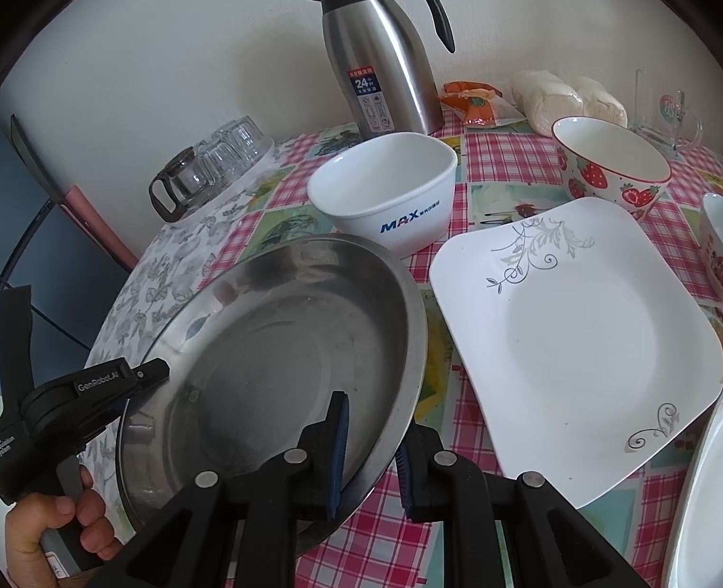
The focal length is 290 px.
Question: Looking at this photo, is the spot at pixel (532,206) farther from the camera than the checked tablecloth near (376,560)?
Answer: yes

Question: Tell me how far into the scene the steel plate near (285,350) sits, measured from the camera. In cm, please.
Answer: approx. 17.9 cm

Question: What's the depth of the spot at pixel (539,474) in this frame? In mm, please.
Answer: approx. 58 mm

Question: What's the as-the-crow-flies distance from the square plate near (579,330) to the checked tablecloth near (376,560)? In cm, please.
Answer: approx. 17.2 cm

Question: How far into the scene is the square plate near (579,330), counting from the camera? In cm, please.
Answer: approx. 13.6 cm

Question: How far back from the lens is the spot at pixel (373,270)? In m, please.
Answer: approx. 0.164 m

